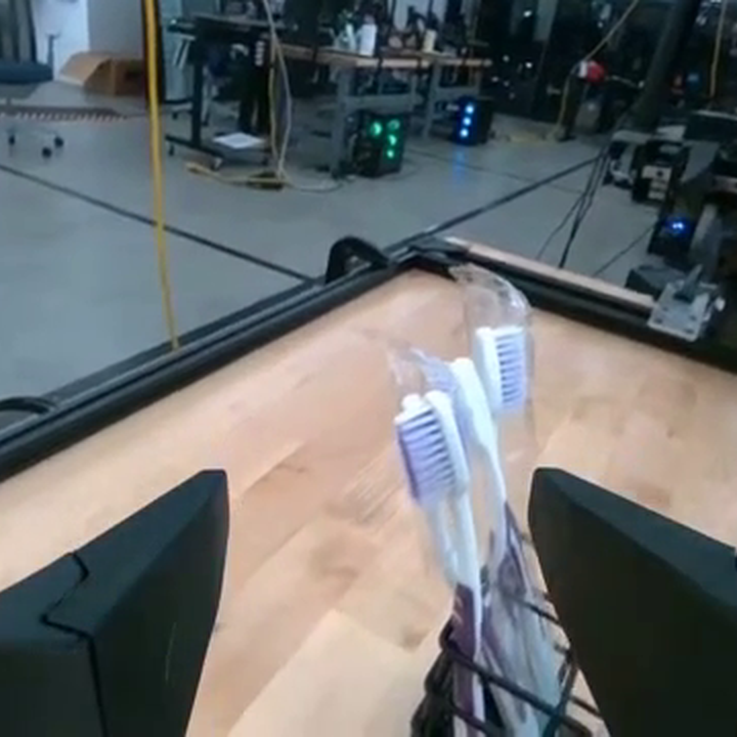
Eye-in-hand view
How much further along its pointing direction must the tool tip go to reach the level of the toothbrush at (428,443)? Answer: 2.6 inches
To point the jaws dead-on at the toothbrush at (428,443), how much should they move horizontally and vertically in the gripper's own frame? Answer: right by 0.8 inches / down by 0.9 inches
